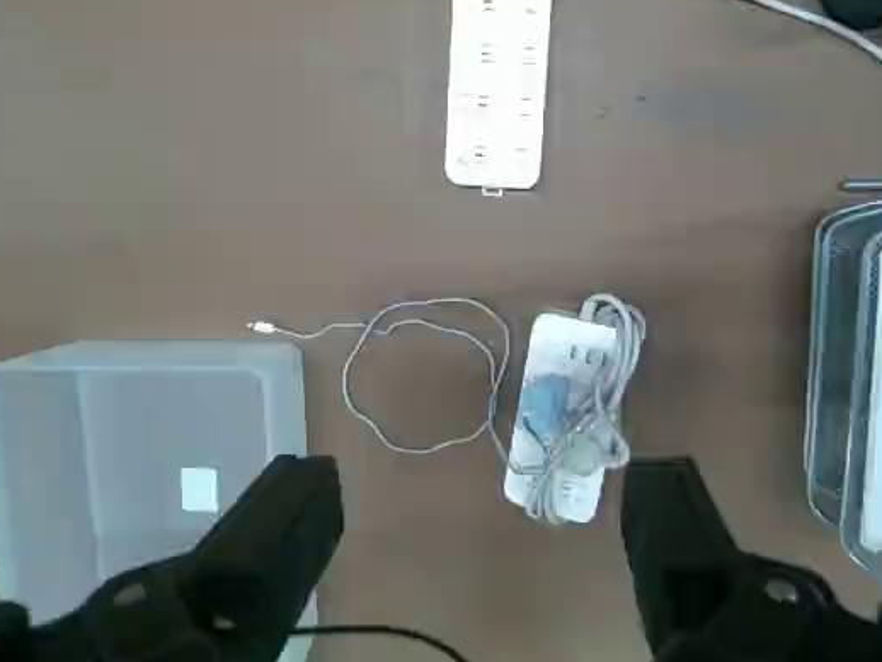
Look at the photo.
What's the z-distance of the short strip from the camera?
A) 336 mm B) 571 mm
B) 571 mm
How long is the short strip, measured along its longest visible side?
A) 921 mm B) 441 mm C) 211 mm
C) 211 mm
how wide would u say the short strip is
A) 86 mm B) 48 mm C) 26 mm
A) 86 mm
